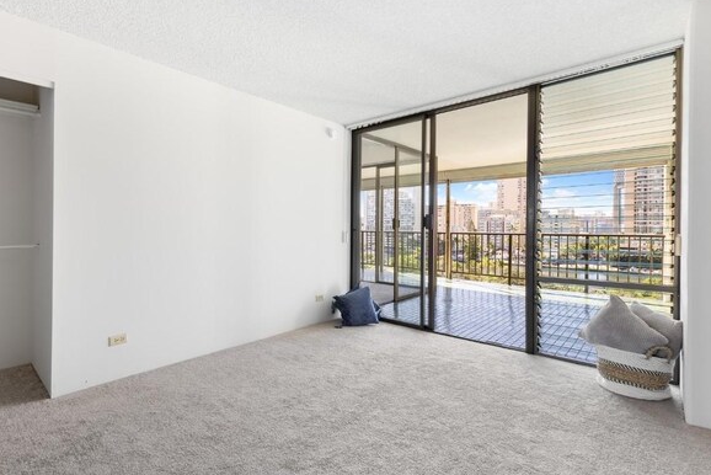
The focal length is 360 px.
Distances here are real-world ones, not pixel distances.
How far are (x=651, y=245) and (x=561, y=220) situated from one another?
0.60m

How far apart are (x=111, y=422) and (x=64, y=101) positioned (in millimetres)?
1961

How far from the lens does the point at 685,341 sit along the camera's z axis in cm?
204

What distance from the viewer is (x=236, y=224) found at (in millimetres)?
3232

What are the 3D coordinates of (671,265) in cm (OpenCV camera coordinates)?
(222, 19, 256)

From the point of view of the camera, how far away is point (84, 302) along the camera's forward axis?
2.39m

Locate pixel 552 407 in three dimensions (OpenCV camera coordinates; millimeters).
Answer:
(1168, 1007, 2176)

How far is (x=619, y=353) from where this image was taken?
2332 mm

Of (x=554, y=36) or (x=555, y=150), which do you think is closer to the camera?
(x=554, y=36)

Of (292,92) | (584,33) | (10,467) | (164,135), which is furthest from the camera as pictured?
(292,92)

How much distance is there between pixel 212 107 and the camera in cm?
301

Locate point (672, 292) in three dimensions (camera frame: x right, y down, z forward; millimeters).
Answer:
(2161, 371, 2487)

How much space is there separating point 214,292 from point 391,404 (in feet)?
5.77

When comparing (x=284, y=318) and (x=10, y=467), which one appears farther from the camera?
(x=284, y=318)

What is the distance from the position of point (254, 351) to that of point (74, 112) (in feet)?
7.13

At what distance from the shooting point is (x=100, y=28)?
2214 millimetres

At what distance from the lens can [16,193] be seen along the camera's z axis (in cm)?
270

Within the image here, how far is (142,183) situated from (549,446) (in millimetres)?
2994

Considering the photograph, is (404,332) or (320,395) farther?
(404,332)

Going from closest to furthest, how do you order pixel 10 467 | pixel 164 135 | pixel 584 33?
pixel 10 467
pixel 584 33
pixel 164 135

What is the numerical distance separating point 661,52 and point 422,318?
2864 millimetres

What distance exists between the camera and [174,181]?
9.18ft

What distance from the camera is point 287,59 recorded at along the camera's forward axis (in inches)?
103
